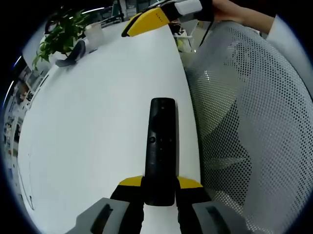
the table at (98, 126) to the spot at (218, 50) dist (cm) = 26
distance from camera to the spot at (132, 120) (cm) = 16
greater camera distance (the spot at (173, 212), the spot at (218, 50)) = spot at (218, 50)
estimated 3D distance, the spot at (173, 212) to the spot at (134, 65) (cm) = 30
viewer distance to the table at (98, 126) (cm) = 16
